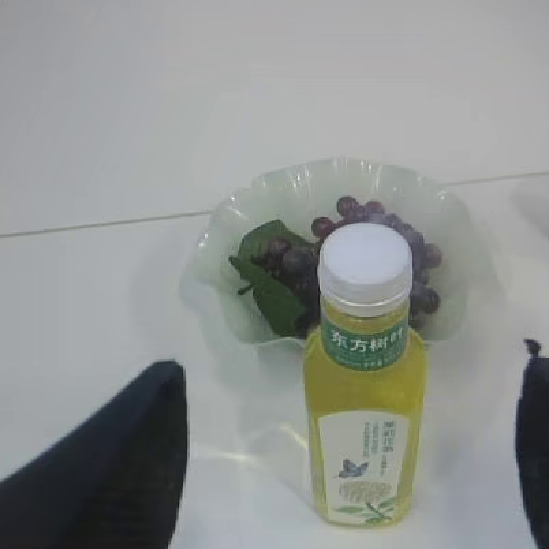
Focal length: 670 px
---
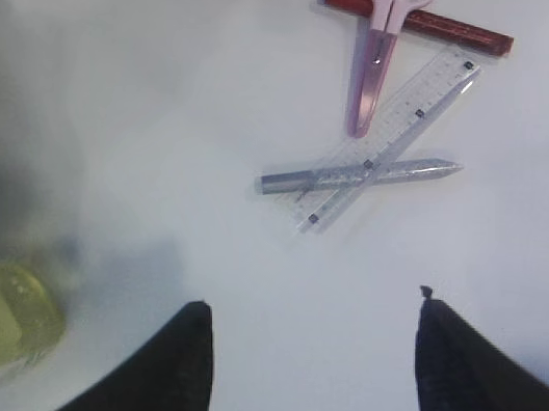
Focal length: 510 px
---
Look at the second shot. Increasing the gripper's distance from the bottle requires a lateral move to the right.
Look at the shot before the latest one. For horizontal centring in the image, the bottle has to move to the left.
